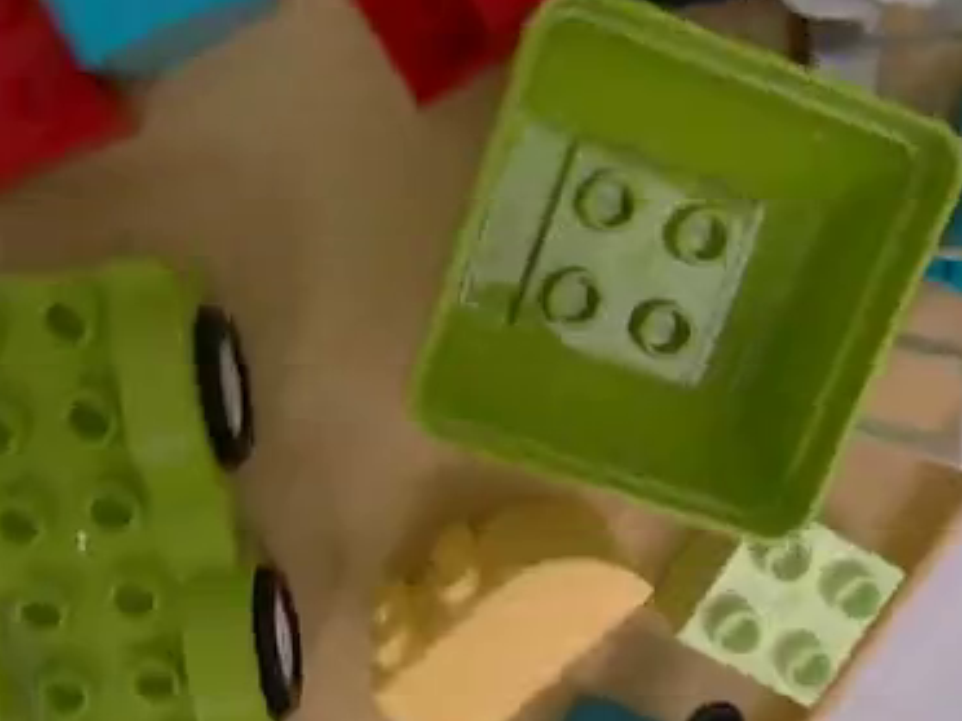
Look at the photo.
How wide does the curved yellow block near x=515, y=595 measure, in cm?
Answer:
approximately 3.2 cm
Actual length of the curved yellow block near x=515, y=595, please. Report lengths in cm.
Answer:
approximately 5.1 cm
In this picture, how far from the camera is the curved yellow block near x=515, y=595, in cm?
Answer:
approximately 16.8 cm
